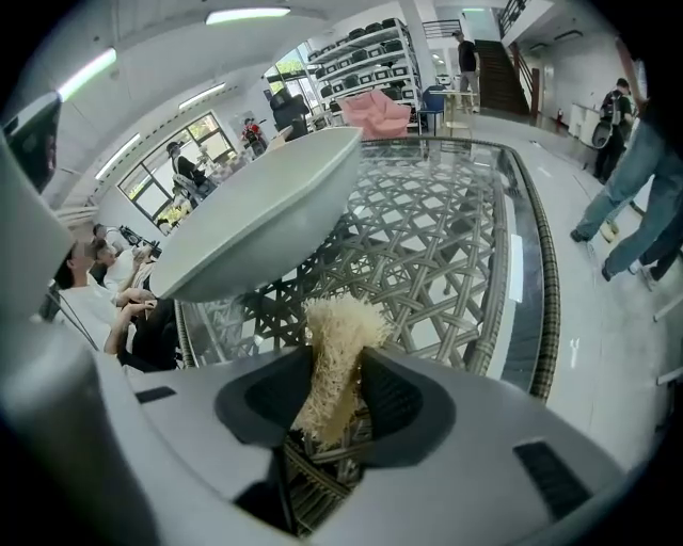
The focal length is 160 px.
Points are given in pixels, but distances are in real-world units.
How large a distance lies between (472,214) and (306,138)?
267 millimetres

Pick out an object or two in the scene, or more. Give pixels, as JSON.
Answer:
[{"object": "fluffy scrubber", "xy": [335, 353]}]

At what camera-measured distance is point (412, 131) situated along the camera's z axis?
2250mm

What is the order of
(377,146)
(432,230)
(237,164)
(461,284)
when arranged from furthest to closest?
(237,164) → (377,146) → (432,230) → (461,284)

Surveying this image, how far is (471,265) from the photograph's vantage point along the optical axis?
0.126m

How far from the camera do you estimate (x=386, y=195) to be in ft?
0.768

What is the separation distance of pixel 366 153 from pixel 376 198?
243 mm

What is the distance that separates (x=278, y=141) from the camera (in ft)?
0.917

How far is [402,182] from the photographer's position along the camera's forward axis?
24.0cm

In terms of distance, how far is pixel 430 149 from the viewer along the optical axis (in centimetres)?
27.7

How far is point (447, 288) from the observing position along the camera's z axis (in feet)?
0.410

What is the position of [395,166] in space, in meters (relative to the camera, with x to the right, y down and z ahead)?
(0.112, -0.204, 0.279)

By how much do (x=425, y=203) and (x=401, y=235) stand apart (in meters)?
0.068

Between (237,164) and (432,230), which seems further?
(237,164)

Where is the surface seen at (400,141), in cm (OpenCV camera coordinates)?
(15.9, -33.2, 33.7)

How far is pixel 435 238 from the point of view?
0.159 metres

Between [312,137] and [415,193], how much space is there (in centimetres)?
18.3

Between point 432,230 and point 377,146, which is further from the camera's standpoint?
point 377,146
